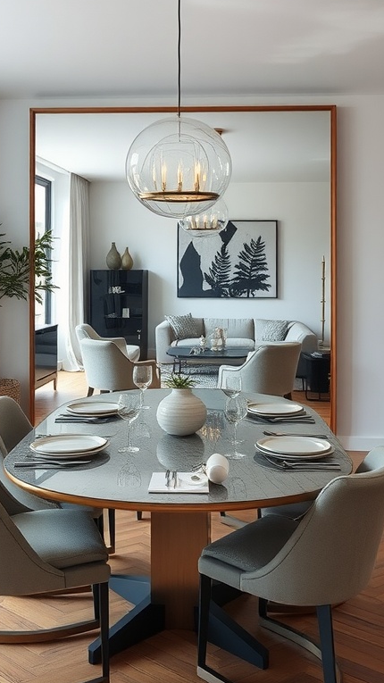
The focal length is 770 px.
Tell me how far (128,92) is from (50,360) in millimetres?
2029

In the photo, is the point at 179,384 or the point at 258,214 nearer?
the point at 179,384

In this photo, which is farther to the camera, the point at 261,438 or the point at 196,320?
the point at 196,320

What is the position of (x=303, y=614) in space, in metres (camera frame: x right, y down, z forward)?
(0.42, 1.02, 2.95)

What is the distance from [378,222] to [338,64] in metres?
1.25

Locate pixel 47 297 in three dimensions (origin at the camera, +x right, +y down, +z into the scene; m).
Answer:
(-1.07, -0.33, 5.67)

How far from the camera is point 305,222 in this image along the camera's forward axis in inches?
216

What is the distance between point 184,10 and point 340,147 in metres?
2.10

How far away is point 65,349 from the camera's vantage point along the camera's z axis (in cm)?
562

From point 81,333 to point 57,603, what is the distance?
2480 mm

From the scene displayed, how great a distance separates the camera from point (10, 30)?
13.2ft

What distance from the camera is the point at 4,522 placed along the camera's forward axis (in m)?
2.13

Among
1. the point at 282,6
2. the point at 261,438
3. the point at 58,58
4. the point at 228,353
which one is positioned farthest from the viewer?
the point at 228,353

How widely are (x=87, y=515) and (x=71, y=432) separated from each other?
0.30 meters

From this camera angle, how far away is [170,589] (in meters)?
2.83

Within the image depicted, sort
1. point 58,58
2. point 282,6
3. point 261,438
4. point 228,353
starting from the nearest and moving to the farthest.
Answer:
1. point 261,438
2. point 282,6
3. point 58,58
4. point 228,353

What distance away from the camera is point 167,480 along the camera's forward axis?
2.22 metres

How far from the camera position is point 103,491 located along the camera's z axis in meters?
2.13

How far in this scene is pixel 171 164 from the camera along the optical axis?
2688 millimetres

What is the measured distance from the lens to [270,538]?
2.48 m

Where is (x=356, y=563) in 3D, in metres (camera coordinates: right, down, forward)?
(0.45, 0.61, 2.15)

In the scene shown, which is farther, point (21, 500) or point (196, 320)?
point (196, 320)

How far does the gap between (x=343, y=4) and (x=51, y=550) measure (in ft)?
9.27
